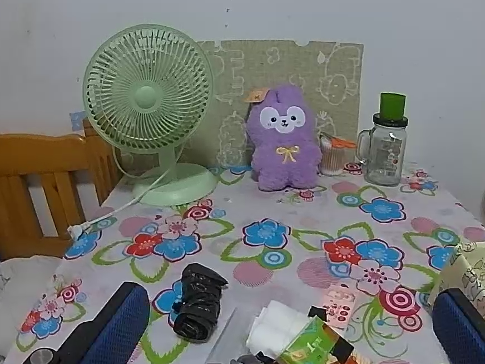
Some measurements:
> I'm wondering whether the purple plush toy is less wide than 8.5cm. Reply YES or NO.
NO.
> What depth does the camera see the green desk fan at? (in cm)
46.8cm.
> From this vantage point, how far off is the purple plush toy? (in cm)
64.7cm.
